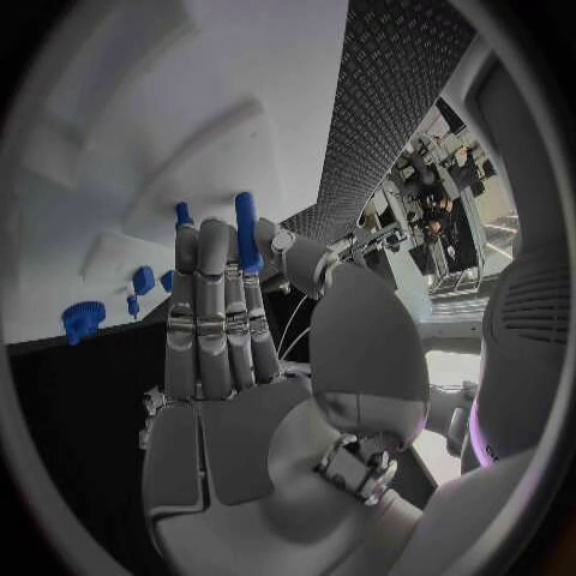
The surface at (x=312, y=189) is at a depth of 187 mm.
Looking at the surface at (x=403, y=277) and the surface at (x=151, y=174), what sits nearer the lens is the surface at (x=151, y=174).
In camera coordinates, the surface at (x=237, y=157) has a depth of 94 mm.
